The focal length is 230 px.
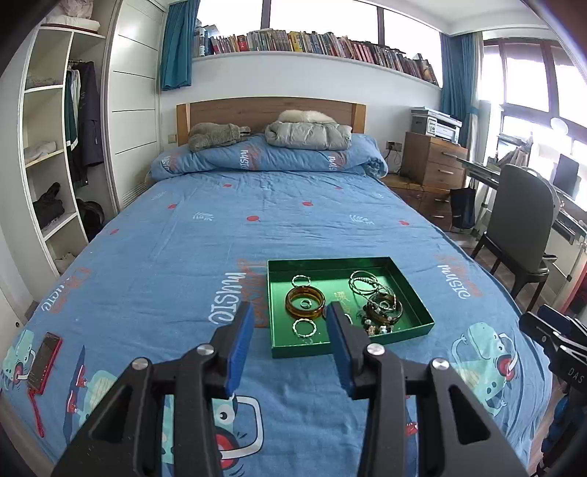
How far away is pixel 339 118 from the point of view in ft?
5.242

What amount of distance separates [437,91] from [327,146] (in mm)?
1518

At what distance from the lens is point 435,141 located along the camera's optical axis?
4.563ft

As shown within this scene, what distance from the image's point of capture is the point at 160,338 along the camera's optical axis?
13.07 inches

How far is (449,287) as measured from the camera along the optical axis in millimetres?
463

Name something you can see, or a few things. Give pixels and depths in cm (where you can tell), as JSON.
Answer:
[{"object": "green tray", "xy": [400, 286], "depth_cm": 46.7}, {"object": "red phone", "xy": [46, 360]}, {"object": "amber bangle", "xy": [294, 312]}, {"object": "wardrobe", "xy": [55, 147]}]

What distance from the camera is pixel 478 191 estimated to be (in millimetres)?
1512

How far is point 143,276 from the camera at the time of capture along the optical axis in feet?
1.537

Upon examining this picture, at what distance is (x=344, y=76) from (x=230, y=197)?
58.99 inches

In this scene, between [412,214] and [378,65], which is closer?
[412,214]

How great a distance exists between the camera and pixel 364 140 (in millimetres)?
1467

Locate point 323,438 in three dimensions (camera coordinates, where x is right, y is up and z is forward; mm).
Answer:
(43, -255, 217)

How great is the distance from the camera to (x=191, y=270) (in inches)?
19.50

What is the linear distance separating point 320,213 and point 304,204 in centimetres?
11.0

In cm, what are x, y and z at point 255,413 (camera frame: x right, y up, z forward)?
(-4.9, -23.1, 24.9)

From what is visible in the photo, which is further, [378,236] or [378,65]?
[378,65]

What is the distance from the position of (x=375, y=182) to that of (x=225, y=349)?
1436 millimetres

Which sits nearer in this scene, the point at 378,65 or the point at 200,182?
the point at 200,182
